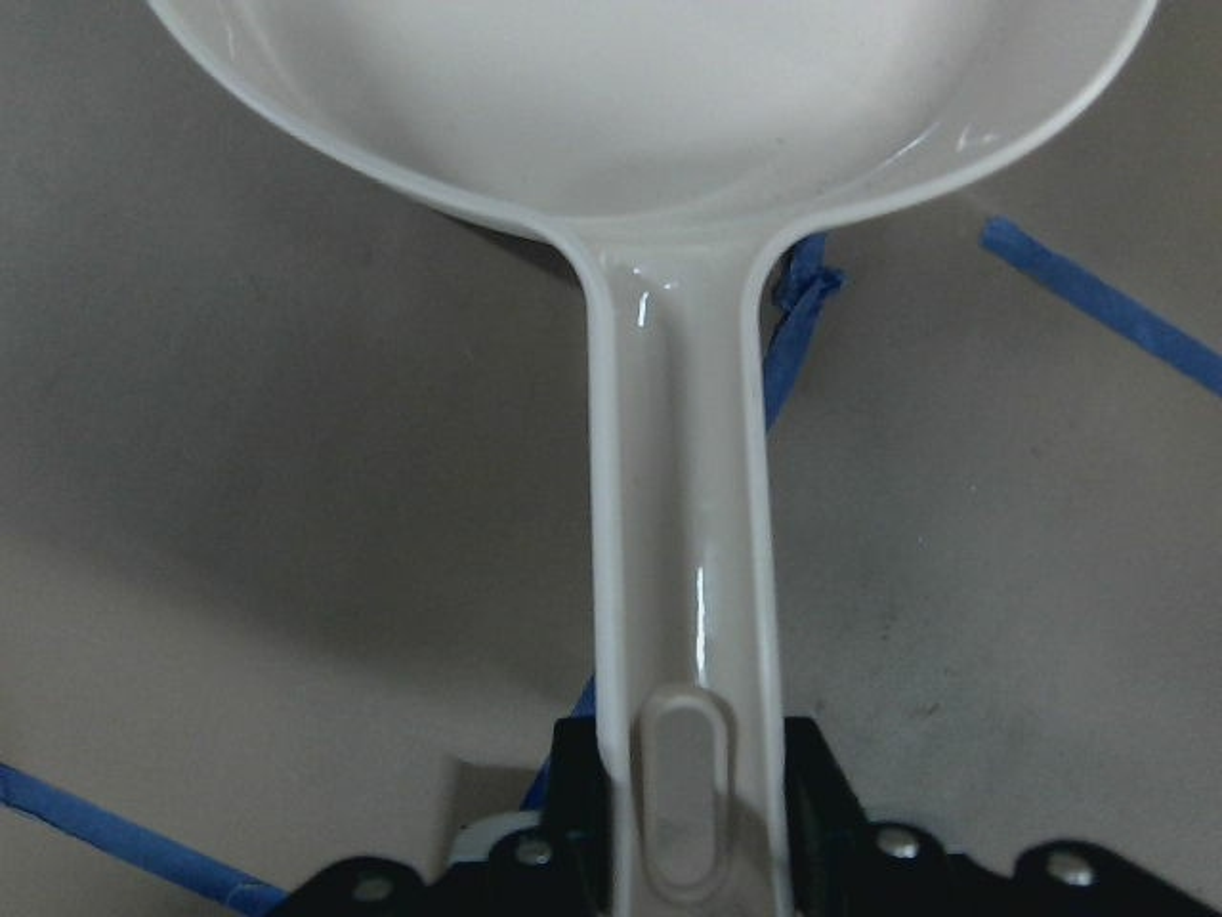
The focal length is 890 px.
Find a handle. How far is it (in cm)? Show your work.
Location: (684, 602)
Edge pixels: (596, 585), (772, 579)
Size in the image = √((772 - 596)² + (585 - 579)²) = 176 px
Physical size ≈ 2.9 cm
Distance from the camera = focal length · physical size / size in the image = 890 · 2.9 / 176 = 14.7 cm
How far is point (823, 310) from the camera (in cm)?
23.0
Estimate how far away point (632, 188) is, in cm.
20.6
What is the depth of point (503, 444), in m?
0.223
